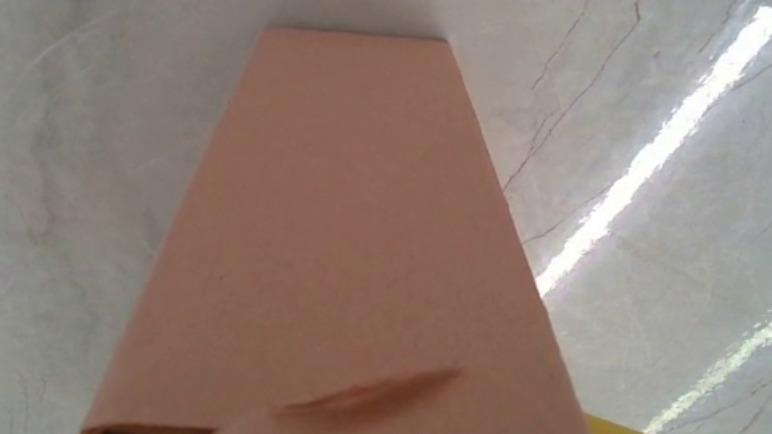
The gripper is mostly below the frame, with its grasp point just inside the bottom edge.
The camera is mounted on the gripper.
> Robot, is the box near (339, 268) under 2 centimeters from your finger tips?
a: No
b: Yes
a
